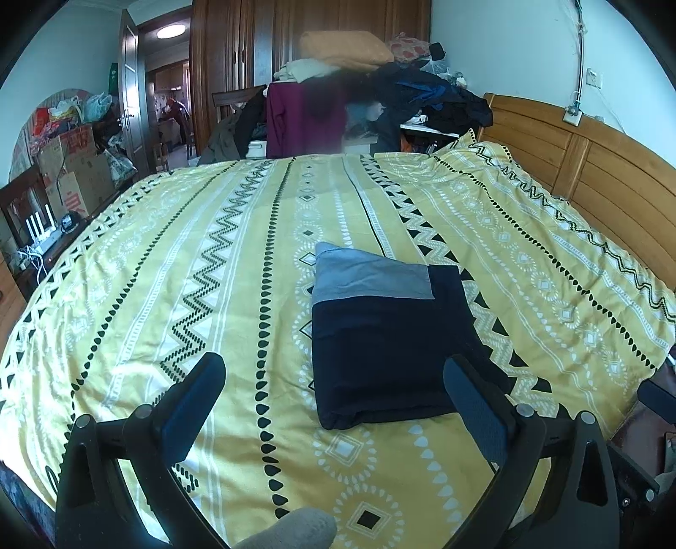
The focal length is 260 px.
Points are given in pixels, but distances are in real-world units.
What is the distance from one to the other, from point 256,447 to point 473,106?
5.911ft

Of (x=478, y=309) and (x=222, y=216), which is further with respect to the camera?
(x=222, y=216)

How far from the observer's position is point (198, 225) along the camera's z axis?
647 millimetres

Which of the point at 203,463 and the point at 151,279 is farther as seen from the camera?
the point at 151,279

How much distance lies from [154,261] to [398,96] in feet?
5.086

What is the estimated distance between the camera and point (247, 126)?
1.375m

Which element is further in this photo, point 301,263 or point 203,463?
point 301,263

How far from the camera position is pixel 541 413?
0.873 ft

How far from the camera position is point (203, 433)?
0.261 meters

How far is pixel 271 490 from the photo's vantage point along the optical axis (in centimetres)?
21.9

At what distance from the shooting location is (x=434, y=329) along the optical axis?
0.383 meters

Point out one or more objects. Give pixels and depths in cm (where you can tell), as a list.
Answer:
- yellow patterned bedspread [169, 262]: 52.3 cm
- open door [131, 93]
- folded dark navy garment [380, 351]: 34.8 cm
- wooden headboard [592, 169]

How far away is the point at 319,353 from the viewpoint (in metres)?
0.359

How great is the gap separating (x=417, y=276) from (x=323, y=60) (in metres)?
1.581

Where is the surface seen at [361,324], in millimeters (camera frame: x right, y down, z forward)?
(36, 62, 385)

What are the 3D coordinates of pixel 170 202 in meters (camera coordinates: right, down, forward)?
(-0.601, -0.290, 0.767)

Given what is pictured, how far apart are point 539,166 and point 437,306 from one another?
106.8 centimetres

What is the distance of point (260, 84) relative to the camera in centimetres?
149.1
